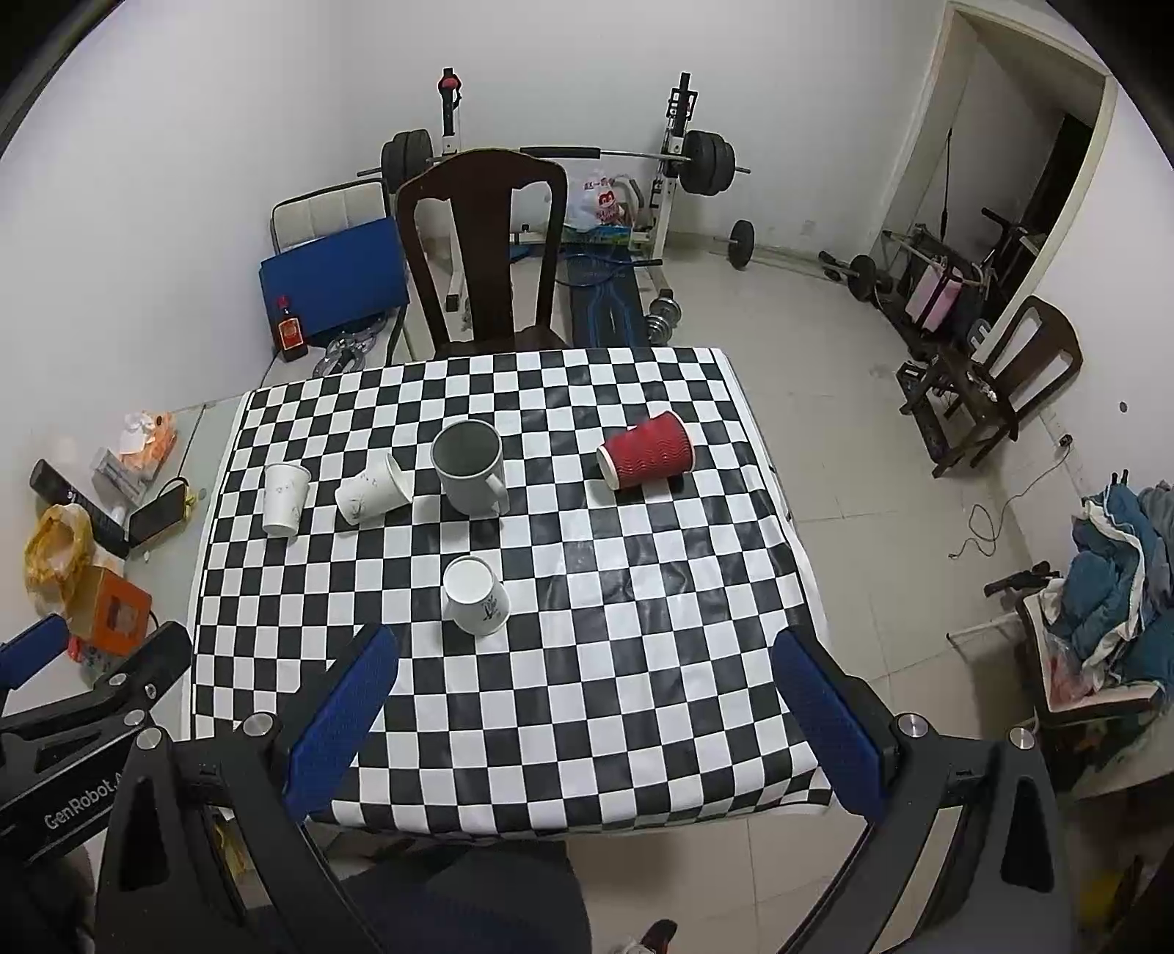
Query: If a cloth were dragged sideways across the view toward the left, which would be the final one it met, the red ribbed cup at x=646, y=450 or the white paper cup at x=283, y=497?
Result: The white paper cup
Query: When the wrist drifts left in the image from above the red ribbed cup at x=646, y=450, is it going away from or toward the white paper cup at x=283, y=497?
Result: Toward
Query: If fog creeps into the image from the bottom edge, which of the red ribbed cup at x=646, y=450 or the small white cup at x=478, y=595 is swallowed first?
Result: The small white cup
